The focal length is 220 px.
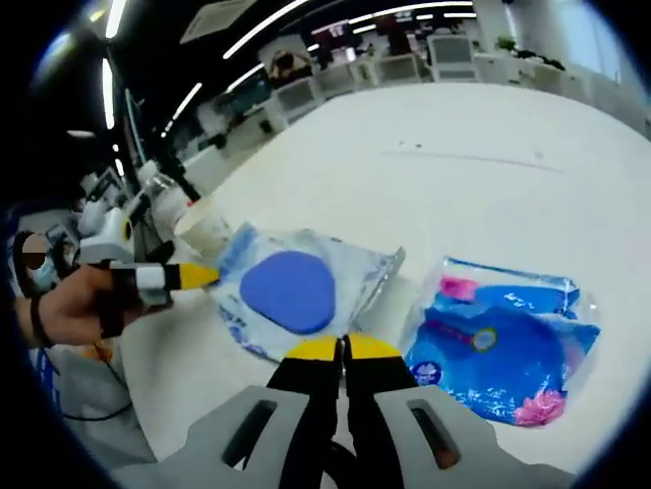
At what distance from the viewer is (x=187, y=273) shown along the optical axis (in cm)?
18.3

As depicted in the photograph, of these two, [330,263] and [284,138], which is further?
[284,138]

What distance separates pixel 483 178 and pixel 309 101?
2337 millimetres

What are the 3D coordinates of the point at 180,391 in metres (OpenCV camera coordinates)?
(-0.176, 0.172, 0.149)

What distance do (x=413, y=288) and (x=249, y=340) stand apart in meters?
0.147

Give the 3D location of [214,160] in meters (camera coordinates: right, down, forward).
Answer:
(-1.017, -0.662, 1.516)

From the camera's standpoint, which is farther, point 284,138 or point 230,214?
point 284,138

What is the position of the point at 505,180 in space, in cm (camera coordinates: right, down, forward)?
(19.6, -6.8, 18.6)

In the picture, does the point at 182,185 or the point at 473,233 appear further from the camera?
the point at 182,185

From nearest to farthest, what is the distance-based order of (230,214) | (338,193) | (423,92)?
1. (338,193)
2. (230,214)
3. (423,92)

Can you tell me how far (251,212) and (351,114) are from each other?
41.0 centimetres

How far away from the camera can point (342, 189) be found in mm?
281

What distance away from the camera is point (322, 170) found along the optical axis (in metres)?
0.342

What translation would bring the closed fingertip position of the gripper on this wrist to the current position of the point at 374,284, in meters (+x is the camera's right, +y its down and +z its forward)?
(0.017, -0.023, 0.023)

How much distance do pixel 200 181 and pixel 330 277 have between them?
175.8 centimetres

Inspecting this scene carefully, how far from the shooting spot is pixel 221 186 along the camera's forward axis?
0.529 meters

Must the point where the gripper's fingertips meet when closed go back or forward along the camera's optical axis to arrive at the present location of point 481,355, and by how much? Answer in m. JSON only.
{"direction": "back", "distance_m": 0.032}

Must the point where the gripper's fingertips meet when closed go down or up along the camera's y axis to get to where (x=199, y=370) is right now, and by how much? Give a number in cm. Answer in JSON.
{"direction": "down", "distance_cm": 8.4}

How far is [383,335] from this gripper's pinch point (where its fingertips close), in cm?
3.0

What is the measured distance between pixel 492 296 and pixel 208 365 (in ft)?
0.863

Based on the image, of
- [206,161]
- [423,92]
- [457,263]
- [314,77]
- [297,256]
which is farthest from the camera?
[314,77]

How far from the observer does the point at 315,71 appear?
7.090ft

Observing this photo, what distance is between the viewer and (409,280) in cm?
16.2

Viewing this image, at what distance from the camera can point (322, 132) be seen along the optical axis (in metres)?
0.492

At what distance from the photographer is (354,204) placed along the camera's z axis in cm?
25.1

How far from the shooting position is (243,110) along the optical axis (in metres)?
3.380

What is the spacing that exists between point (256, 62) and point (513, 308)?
4.649 metres
